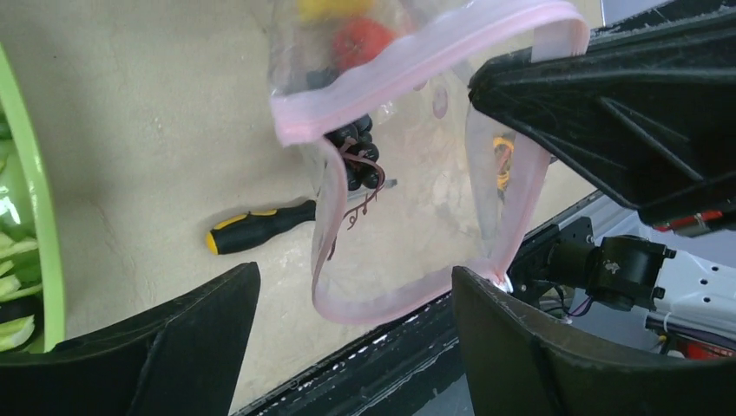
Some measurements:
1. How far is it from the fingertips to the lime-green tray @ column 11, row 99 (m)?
That's about 0.200m.
